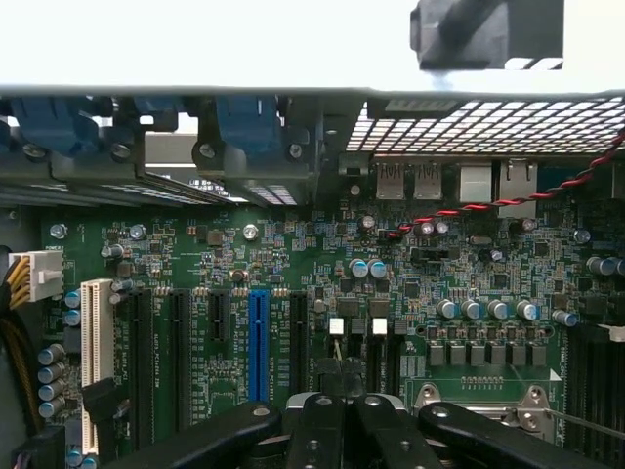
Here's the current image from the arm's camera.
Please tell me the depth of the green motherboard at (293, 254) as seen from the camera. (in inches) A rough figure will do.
About 8 inches from the camera.
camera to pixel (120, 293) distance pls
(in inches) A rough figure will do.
Maybe 8 inches.
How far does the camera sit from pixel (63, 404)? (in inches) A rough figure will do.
Roughly 8 inches from the viewpoint.
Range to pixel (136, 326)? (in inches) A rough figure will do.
It's roughly 8 inches from the lens.
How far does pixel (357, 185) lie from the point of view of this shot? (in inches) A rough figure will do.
7 inches from the camera.
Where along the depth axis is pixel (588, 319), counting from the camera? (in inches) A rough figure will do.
Its depth is about 8 inches.
